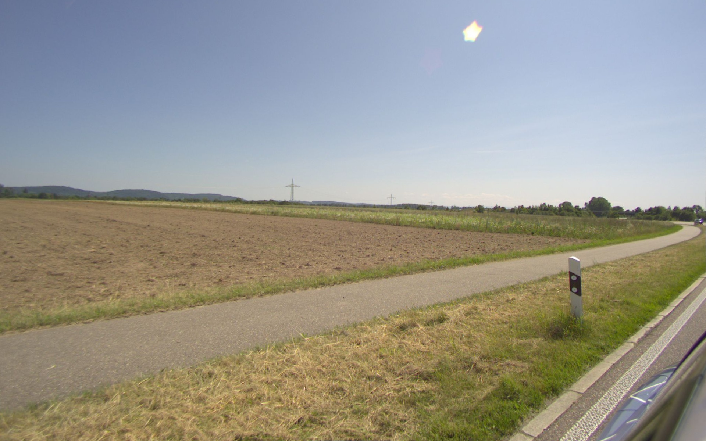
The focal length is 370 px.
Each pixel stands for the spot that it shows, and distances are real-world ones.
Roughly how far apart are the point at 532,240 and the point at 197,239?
76.3ft

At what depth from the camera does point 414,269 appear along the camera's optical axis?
11273mm

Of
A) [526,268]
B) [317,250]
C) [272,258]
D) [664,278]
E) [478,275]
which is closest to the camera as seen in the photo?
[664,278]

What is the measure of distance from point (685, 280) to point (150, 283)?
1305cm

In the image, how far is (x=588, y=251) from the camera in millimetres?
19729

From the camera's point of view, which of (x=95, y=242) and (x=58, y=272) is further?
(x=95, y=242)

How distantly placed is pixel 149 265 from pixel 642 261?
1739 cm

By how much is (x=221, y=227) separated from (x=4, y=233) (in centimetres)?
1256

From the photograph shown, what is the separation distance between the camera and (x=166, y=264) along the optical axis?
12.1 metres

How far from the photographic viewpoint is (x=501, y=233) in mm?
32903

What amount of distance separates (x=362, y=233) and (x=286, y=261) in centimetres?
1632

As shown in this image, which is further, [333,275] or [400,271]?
[400,271]

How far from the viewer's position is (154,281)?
9.63 metres

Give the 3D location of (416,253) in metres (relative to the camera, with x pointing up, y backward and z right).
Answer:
(-1.66, -16.84, 3.15)

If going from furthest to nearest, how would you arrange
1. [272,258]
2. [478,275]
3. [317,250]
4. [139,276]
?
[317,250], [272,258], [478,275], [139,276]

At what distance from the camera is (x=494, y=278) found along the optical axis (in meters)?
10.3

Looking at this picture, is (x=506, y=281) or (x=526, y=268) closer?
(x=506, y=281)

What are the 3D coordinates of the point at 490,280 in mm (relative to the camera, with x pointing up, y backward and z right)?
(-1702, -10088, 3923)

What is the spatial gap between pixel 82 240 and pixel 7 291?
12.5 meters

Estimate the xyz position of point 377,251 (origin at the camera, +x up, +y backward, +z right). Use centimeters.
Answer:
(-160, -1707, 138)

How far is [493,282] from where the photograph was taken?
9.76 m

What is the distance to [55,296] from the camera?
783 cm

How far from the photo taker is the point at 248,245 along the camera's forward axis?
18.0 meters
